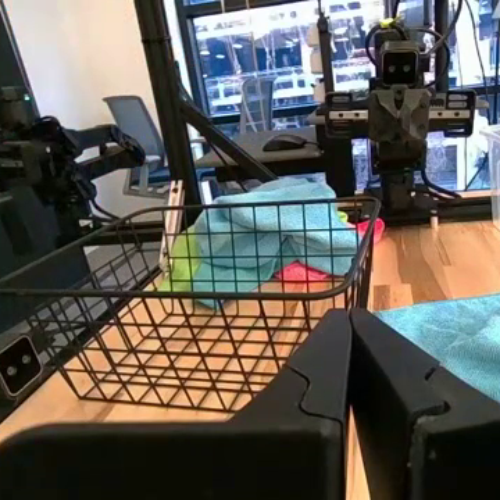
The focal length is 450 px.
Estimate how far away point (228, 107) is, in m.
3.748
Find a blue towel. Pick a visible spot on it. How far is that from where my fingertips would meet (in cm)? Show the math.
Where the fingertips would meet: at (353, 326), depth ~ 10.9 cm
Blue towel: at (253, 238), depth ~ 58.9 cm
Ahead = object depth - fingertip depth = 58.9 - 10.9 = 48.0 cm
Right of the fingertips ~ -8.4 cm
Down from the fingertips ~ -3.4 cm
Total distance = sqrt(ahead**2 + right**2 + down**2) = sqrt(48.0**2 + (-8.4)**2 + (-3.4)**2) = 48.8 cm
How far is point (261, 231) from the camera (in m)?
0.560
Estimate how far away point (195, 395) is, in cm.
38.8
